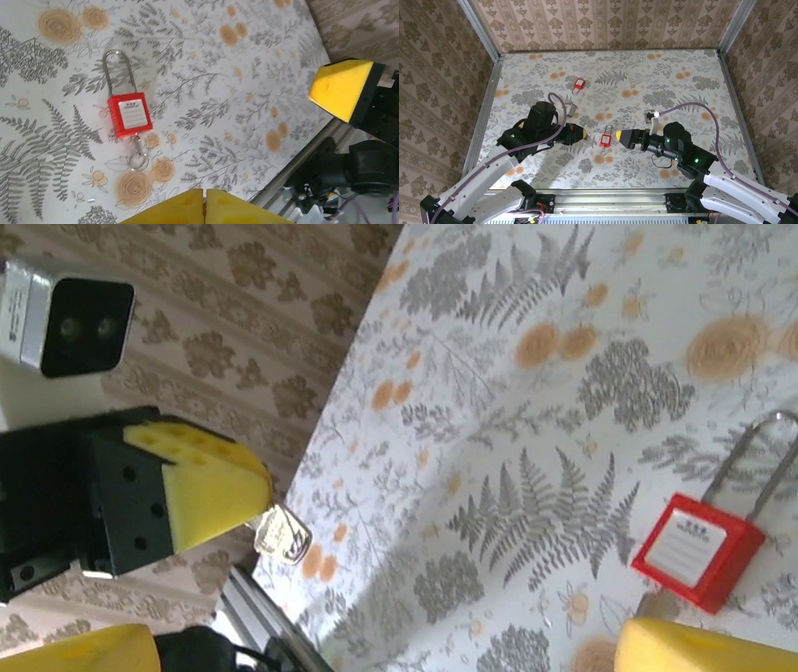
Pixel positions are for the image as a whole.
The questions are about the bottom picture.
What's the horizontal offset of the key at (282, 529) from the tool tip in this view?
left 41 mm
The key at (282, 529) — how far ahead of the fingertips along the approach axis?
about 106 mm
